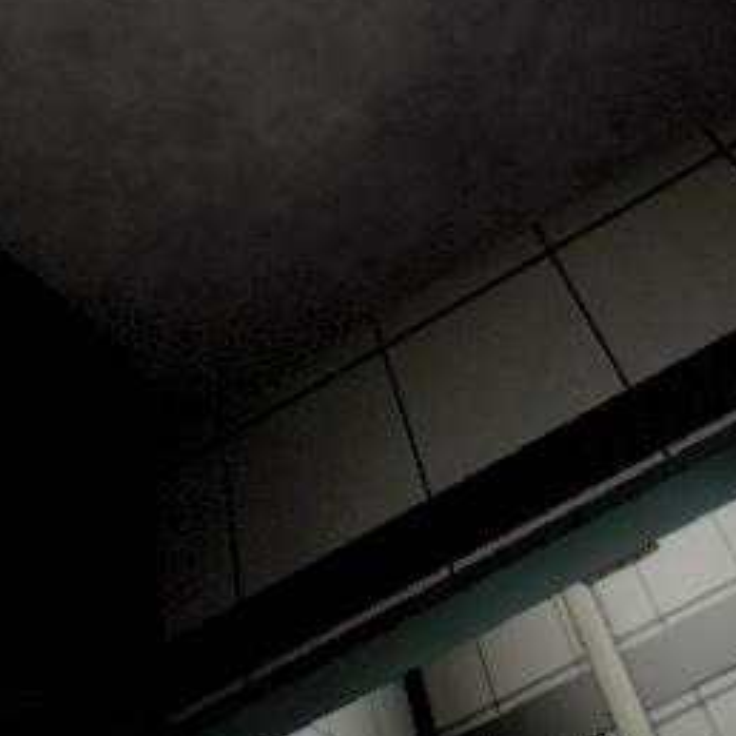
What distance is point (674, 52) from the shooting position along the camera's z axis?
1999 mm

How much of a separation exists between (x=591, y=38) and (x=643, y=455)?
909 mm

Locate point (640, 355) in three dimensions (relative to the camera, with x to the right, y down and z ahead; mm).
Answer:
(590, -39, 1951)

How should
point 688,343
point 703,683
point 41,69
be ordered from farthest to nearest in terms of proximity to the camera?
point 703,683, point 688,343, point 41,69

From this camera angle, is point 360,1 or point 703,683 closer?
point 360,1

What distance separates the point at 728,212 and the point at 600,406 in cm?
56

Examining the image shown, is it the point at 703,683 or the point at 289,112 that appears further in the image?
the point at 703,683

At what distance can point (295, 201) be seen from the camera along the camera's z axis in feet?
6.87

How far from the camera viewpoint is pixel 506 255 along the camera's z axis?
7.53 feet

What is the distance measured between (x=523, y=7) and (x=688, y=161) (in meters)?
0.61

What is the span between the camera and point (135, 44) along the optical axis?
1735 millimetres

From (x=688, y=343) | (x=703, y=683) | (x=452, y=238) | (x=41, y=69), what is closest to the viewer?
(x=41, y=69)

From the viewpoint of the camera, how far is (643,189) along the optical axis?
2176mm

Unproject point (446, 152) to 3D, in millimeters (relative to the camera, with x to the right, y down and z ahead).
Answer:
(187, -513, 2078)

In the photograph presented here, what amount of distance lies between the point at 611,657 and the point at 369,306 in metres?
3.22

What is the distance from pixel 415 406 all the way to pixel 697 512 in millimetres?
665

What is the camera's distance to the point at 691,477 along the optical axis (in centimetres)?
181

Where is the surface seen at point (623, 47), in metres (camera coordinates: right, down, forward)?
(0.59, -0.74, 1.96)

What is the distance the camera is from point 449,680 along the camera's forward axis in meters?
5.35

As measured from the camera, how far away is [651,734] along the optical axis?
15.2 feet

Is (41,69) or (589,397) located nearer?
(41,69)

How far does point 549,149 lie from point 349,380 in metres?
0.76

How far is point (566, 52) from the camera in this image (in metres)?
1.94
